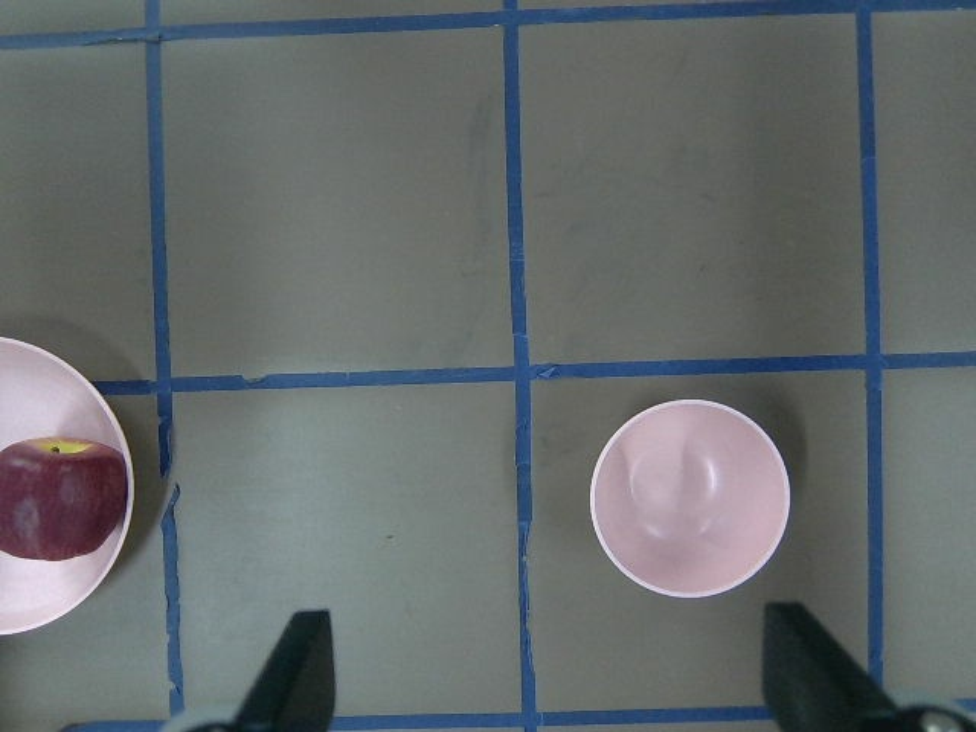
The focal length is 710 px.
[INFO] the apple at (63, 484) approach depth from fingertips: 24.3 cm
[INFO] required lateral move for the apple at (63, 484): left
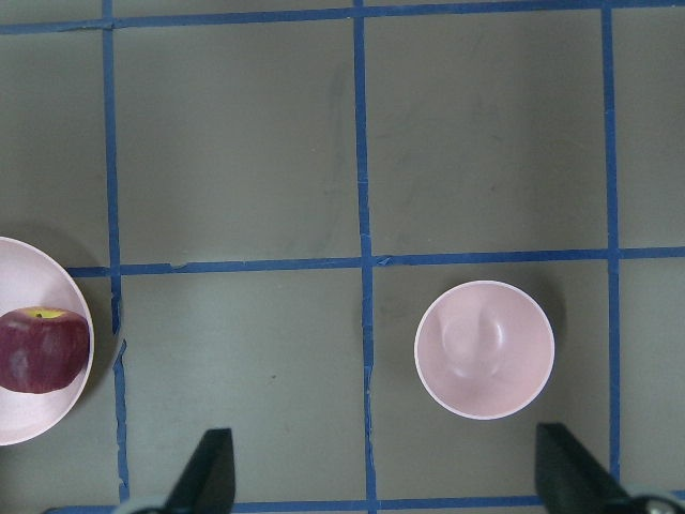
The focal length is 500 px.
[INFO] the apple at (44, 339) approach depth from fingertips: 24.2 cm
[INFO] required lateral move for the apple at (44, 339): left
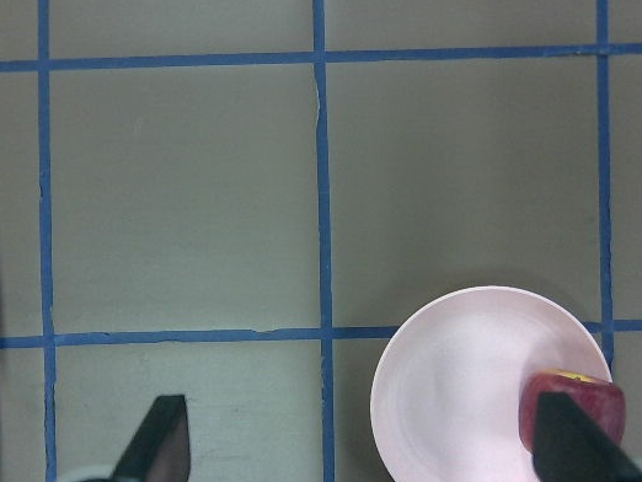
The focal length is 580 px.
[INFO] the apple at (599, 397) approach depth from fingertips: 24.1 cm
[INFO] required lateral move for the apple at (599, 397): right
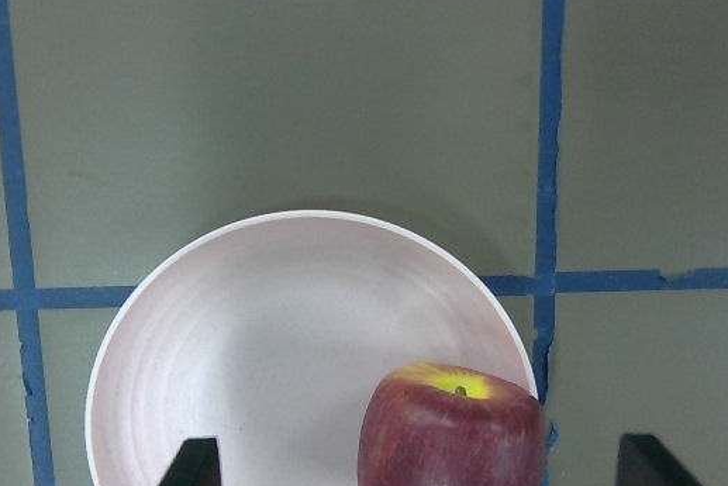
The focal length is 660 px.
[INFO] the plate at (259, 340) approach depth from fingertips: 14.2 cm
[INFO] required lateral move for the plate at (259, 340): left
